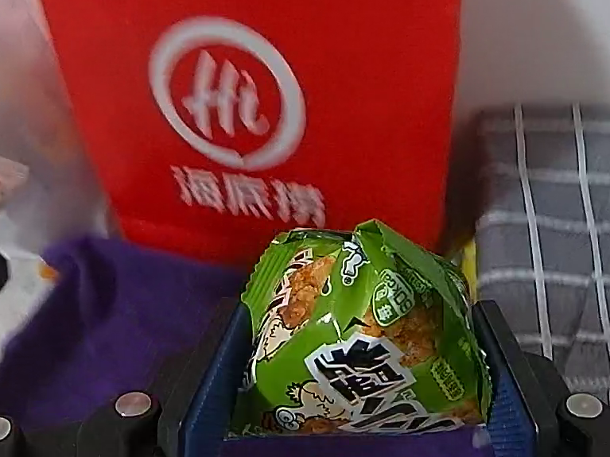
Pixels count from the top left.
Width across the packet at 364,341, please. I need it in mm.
approx. 44 mm

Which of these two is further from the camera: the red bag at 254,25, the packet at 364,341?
the red bag

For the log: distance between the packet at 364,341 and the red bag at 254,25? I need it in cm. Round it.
approx. 17 cm

